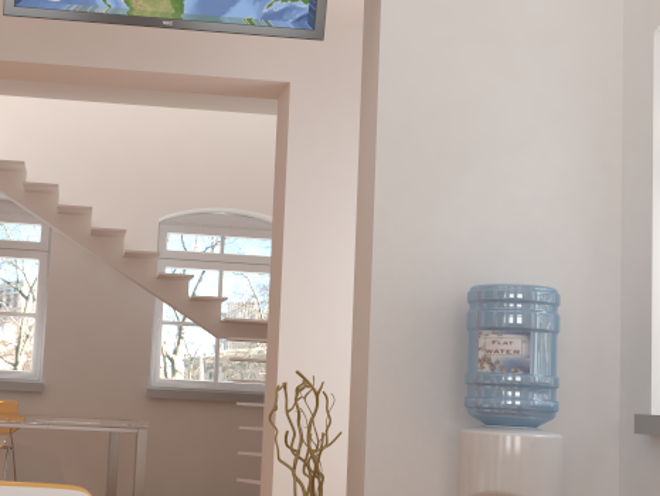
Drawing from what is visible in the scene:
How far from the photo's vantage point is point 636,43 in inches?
224

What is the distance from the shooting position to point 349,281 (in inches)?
314

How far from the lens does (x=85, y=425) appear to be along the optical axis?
10.4 m

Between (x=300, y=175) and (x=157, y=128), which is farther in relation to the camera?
(x=157, y=128)

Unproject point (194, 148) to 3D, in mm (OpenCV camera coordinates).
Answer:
(-1287, -951, 11885)

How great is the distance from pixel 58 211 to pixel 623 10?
20.3ft

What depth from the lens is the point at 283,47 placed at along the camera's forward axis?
8.06m

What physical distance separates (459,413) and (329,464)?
2.48 m

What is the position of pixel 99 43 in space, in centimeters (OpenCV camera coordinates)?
(-145, -130, 783)

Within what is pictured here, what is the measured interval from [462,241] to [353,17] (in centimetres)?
283

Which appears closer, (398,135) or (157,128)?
(398,135)

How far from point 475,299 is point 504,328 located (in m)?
0.18

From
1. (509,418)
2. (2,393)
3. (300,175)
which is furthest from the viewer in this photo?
(2,393)

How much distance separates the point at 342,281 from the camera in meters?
7.97

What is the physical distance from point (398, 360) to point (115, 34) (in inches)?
135

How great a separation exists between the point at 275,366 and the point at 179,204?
4.17m

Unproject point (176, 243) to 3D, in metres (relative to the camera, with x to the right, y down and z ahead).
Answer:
(-1.71, -0.05, 13.86)

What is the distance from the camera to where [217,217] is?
12205 millimetres

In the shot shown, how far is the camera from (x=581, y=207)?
18.8 feet

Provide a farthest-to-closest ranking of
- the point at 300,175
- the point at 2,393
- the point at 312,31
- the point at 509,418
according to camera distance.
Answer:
the point at 2,393 > the point at 300,175 > the point at 312,31 > the point at 509,418

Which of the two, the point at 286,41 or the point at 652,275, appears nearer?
the point at 652,275

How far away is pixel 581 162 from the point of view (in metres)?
5.74

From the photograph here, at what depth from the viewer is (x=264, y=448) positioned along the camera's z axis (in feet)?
26.8
